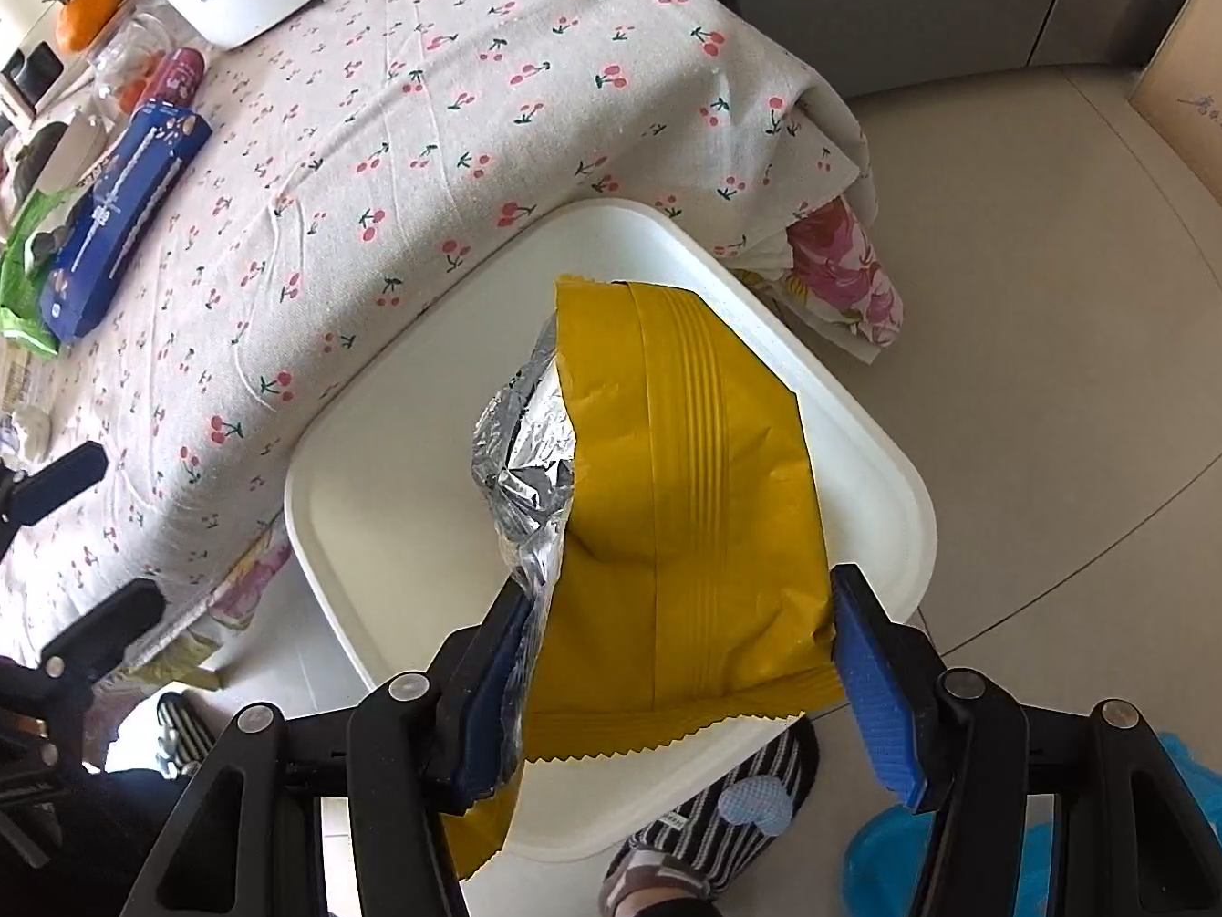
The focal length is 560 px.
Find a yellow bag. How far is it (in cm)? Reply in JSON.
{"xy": [691, 604], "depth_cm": 10.2}
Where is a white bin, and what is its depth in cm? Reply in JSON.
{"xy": [392, 538], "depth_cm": 25.7}
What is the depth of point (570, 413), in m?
0.09
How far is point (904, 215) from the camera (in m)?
0.50
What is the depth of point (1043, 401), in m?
0.45
